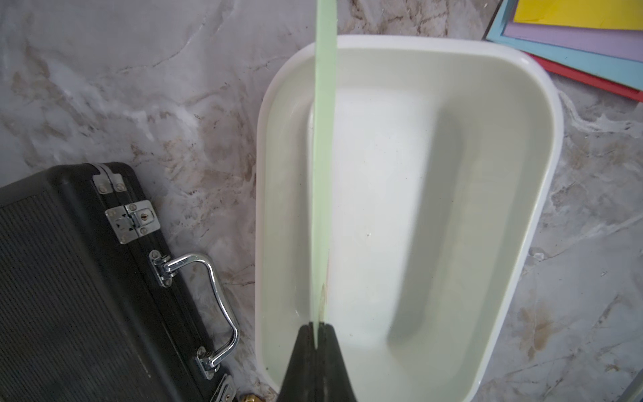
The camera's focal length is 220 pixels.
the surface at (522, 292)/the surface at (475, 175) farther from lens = surface at (522, 292)
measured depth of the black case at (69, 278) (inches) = 7
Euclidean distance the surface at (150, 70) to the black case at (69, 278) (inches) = 7
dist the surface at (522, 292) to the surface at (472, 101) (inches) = 7
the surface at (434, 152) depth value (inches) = 7
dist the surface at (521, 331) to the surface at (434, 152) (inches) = 7
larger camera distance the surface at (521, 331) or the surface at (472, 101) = surface at (521, 331)
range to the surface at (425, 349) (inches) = 8
